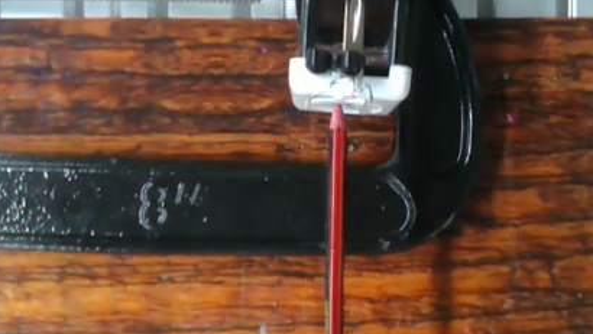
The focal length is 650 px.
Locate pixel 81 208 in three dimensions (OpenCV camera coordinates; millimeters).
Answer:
(-97, 19, 304)

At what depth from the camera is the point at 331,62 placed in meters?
0.248

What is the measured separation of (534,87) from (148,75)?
0.189 metres

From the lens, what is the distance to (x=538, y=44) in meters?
0.319

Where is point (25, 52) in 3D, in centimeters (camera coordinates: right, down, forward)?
(-12.9, -5.5, 32.7)

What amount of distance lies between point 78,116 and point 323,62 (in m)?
0.139

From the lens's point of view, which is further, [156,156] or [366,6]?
[156,156]

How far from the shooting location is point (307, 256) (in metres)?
0.316

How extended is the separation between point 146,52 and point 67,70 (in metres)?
0.039

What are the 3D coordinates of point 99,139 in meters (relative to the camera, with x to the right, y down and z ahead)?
(-0.094, -0.013, 0.322)

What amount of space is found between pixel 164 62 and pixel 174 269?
0.100 m

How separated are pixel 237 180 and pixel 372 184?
62 millimetres

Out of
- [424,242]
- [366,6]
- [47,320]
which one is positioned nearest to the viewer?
[366,6]

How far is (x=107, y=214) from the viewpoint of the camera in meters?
0.304

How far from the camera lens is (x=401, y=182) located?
11.85 inches

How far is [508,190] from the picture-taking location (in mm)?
316

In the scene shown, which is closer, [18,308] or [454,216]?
[454,216]

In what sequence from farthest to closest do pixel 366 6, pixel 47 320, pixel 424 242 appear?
pixel 47 320
pixel 424 242
pixel 366 6

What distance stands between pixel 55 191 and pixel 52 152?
0.025 metres

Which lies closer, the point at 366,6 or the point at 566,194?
the point at 366,6

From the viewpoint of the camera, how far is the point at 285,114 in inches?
12.55

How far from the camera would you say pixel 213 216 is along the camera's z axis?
0.302 metres

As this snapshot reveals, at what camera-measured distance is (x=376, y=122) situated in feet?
1.020
